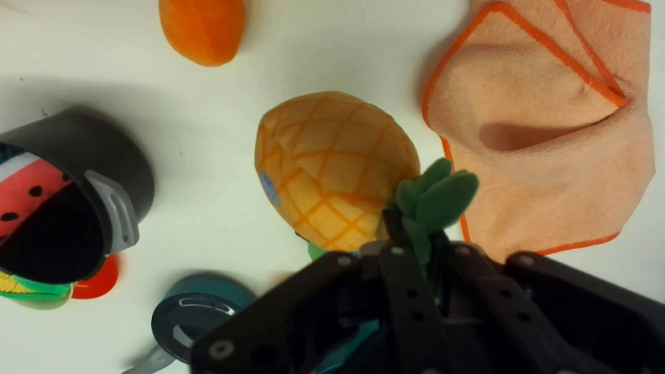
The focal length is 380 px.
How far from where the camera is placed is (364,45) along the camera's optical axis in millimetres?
278

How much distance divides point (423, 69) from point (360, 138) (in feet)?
0.458

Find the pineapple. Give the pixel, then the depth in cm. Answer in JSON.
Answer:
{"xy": [338, 156], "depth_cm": 16.9}

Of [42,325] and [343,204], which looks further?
[42,325]

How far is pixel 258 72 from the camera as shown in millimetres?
290

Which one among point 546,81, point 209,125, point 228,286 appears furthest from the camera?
point 228,286

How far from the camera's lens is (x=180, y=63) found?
288 millimetres

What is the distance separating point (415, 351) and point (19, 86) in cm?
36.6

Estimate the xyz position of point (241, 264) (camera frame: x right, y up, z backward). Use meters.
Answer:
(-0.093, -0.077, -0.382)

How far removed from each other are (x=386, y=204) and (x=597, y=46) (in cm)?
21.1

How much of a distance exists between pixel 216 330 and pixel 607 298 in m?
0.101

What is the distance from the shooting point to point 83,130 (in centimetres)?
28.5

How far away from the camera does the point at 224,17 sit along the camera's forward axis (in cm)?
24.3

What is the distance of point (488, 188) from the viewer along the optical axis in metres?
0.325

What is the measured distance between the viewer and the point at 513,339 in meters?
0.081

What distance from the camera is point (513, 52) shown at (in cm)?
26.1

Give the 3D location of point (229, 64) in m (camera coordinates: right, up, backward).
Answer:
(-0.079, 0.093, -0.287)

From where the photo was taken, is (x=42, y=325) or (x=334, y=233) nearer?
(x=334, y=233)
